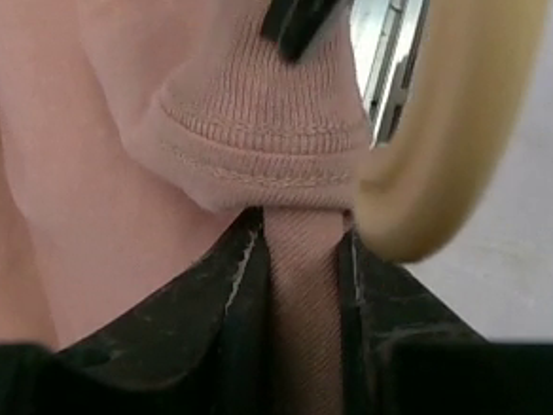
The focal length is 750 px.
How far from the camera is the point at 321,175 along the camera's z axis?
12.1cm

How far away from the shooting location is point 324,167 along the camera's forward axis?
121 mm

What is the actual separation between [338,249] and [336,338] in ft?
0.05

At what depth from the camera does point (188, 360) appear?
7.8cm

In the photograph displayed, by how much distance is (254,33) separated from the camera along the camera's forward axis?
4.80 inches

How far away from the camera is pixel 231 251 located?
119mm

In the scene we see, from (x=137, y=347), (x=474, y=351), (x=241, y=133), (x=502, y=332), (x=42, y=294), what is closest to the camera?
(x=474, y=351)

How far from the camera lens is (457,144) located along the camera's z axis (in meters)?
0.06

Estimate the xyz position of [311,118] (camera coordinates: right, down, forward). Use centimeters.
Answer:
(0.6, -1.5, 12.1)

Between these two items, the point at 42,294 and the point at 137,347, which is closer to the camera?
the point at 137,347

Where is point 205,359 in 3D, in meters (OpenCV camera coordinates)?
(-0.007, 0.015, 0.077)

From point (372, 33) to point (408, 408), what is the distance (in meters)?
0.36

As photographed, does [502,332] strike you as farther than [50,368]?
Yes

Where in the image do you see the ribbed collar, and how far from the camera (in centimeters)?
(262, 143), 12.2 centimeters

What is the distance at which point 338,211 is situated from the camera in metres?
0.12

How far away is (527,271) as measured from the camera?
15.62 inches

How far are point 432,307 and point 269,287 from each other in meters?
0.04

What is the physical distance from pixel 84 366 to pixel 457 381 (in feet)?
0.16
